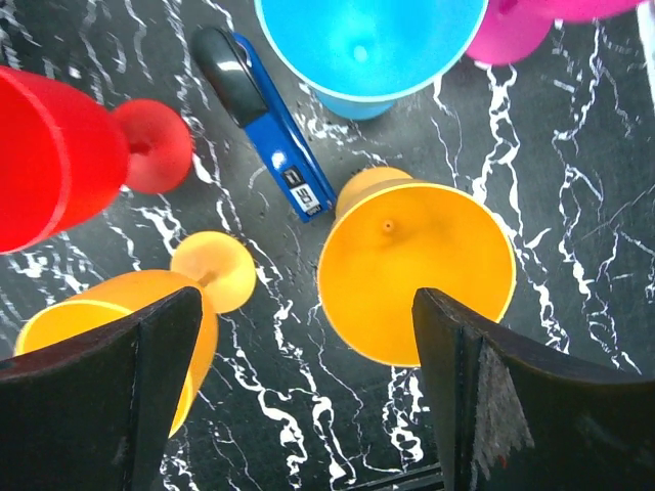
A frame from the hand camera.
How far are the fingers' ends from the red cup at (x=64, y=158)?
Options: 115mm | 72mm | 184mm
115mm
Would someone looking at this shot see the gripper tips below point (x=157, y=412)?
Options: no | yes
no
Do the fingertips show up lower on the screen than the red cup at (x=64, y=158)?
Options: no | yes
yes
